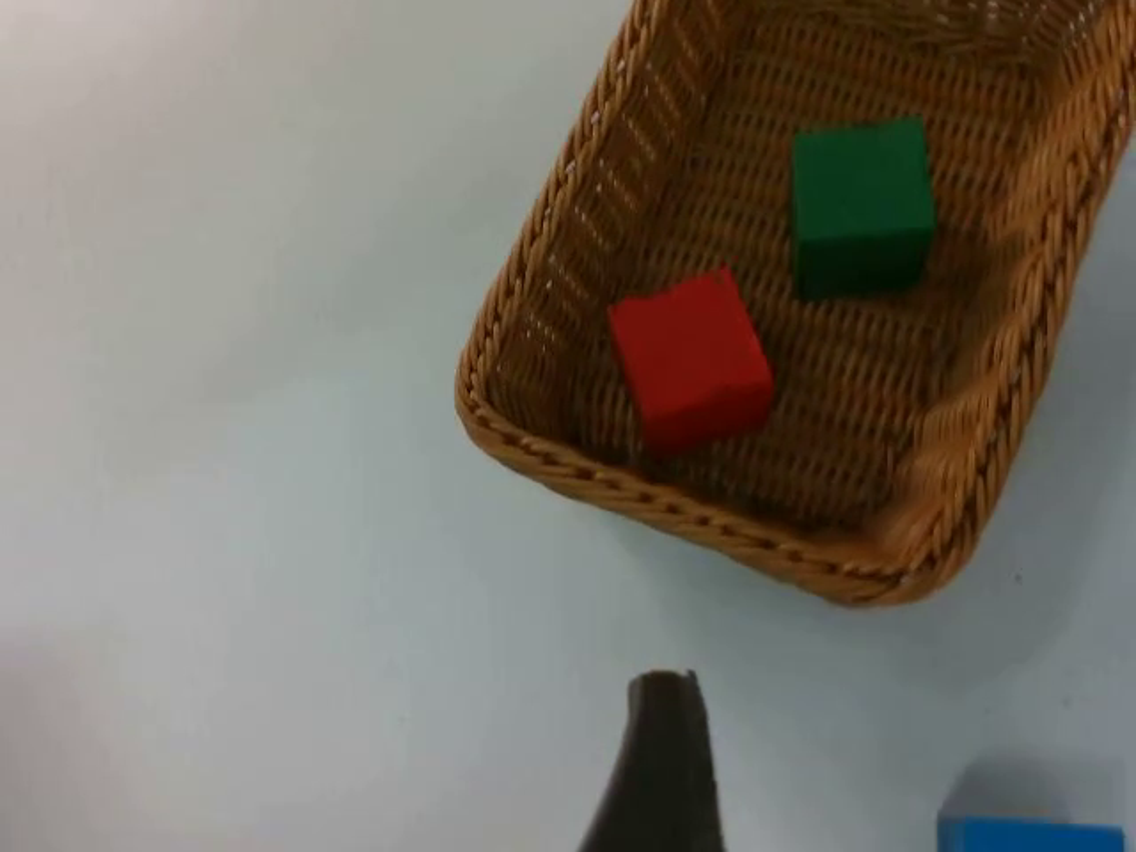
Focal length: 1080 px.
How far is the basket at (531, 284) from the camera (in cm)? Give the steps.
Real span: about 19.6 cm
Edge pixels: (568, 137), (1059, 331)
Span in the image = sqrt((1059 - 568)^2 + (331 - 137)^2) = 528 px
Distance = focal length * real span / span in the image = 1080 * 19.6 / 528 = 40.1 cm
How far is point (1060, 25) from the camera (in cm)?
45.1
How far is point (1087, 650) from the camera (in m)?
0.405
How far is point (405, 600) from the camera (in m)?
0.449
